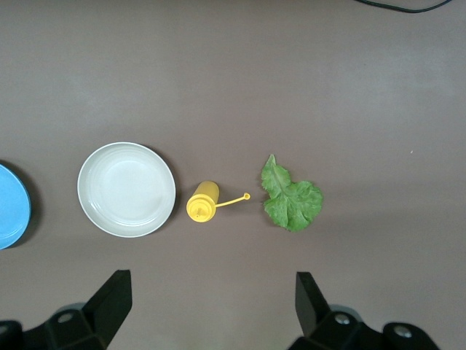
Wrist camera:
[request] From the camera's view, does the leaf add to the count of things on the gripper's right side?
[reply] yes
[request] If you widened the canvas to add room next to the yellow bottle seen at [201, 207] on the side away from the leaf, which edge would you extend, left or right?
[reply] left
